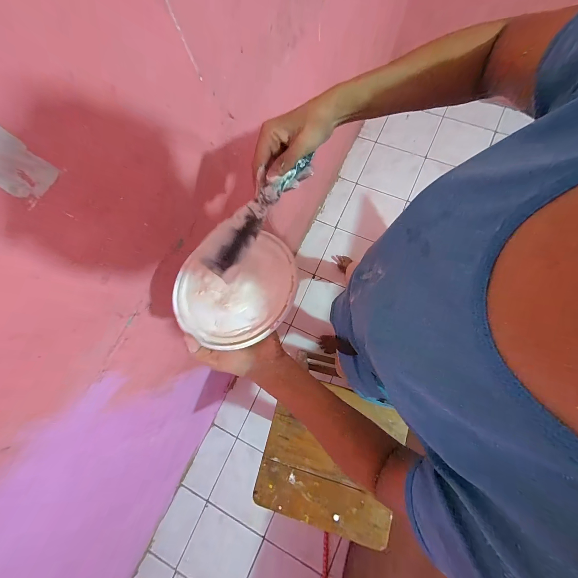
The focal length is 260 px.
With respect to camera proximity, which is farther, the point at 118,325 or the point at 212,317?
the point at 118,325

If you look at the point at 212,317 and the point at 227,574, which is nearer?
the point at 212,317

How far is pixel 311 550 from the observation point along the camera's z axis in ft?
4.194

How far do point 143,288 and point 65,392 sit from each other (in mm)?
203

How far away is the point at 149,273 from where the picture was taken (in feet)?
1.616

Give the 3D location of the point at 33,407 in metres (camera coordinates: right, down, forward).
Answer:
(-0.371, 0.172, 0.379)

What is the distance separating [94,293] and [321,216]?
128.7cm

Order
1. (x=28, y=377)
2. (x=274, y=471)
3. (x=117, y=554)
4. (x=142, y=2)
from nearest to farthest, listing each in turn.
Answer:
(x=142, y=2) < (x=28, y=377) < (x=274, y=471) < (x=117, y=554)

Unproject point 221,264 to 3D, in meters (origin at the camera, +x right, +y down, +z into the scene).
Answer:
(-0.076, -0.027, 0.293)

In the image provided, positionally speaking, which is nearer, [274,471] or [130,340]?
[130,340]

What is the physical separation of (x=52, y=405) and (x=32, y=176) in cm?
34.7

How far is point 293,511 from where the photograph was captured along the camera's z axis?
575mm

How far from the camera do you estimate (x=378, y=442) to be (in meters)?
0.341

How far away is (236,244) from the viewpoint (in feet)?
0.988

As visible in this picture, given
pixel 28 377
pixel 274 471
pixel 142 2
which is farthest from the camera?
pixel 274 471

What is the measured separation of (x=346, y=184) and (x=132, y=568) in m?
2.258

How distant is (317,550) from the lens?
1.282 metres

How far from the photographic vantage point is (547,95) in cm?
21.4

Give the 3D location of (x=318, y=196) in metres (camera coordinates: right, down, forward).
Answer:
(0.196, -0.610, 1.718)

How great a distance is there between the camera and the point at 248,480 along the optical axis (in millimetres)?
1362

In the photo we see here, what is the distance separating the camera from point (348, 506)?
0.580 metres

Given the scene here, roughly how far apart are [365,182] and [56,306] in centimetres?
154.6

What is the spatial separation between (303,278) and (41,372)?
1212 mm
